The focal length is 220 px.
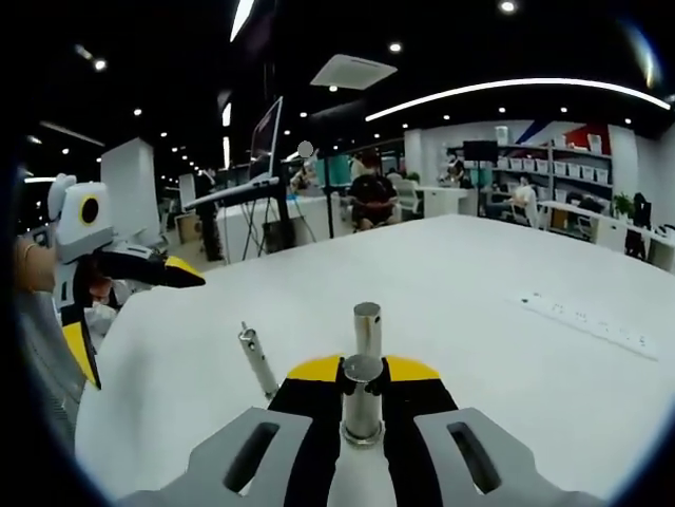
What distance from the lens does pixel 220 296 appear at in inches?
12.48

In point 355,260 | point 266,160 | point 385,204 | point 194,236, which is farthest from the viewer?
point 194,236

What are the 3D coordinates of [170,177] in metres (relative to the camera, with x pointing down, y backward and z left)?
(-1.804, -3.557, 4.119)

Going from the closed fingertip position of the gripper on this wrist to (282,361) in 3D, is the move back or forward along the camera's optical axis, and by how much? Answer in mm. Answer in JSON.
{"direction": "forward", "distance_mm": 63}

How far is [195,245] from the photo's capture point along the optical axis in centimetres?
382.7

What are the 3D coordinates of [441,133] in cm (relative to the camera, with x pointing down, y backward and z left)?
(-337.4, -505.5, -243.9)

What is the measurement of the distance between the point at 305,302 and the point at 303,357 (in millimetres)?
108

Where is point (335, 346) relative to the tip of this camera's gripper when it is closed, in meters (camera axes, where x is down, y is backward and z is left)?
(0.027, -0.083, 0.020)

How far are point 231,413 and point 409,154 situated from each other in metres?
6.452

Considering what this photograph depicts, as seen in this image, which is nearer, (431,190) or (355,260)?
(355,260)

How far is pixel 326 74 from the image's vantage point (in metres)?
2.120

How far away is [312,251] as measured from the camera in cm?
50.5

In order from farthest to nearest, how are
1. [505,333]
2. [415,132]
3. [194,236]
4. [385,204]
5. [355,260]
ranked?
[415,132]
[194,236]
[385,204]
[355,260]
[505,333]

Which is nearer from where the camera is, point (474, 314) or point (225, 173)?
point (474, 314)

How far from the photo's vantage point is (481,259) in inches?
15.41

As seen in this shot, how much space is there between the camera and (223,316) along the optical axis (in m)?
0.262

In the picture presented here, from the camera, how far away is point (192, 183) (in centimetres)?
390.3

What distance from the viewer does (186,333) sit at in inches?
8.64

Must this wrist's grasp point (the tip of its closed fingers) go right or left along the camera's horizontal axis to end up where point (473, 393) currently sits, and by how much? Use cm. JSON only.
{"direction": "right", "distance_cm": 9.1}

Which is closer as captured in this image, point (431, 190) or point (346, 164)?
point (346, 164)

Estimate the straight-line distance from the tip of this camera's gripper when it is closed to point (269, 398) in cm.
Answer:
9.0

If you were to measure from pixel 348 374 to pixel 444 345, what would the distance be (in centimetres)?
14.0

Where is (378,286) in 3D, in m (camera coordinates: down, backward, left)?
(0.043, -0.325, -0.039)

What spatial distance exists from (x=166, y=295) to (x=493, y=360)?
0.518m

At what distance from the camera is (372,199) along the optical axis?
2351mm

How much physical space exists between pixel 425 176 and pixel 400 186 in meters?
2.326

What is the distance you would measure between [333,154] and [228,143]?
12.659 feet
